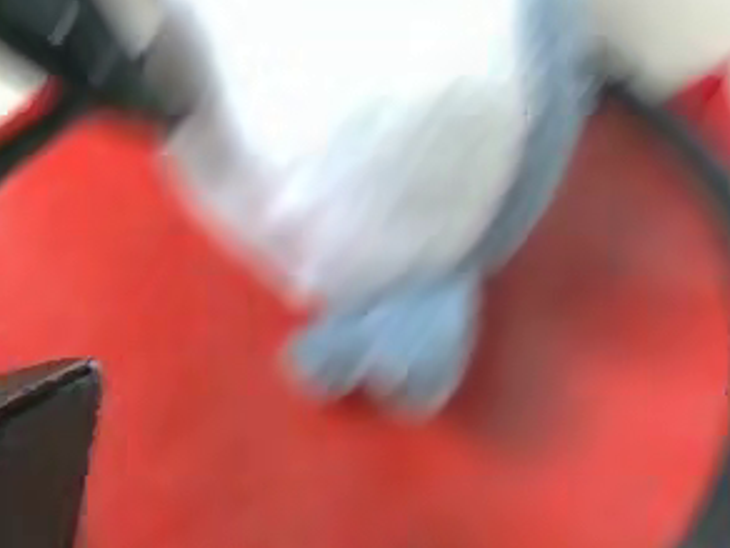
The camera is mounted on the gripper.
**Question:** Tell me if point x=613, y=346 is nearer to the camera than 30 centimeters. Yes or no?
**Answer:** yes

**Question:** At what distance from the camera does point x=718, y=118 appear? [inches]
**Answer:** 8.6

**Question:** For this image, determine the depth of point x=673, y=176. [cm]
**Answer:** 20.9

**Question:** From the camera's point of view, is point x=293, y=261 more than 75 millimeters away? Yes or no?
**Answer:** yes

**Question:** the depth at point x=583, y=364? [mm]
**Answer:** 188

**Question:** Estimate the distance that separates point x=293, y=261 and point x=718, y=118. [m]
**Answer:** 0.117

